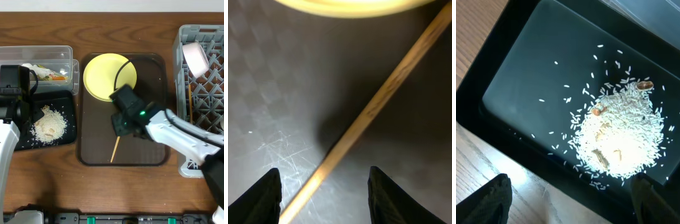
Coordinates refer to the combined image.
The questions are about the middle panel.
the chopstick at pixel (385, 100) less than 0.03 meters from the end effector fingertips No
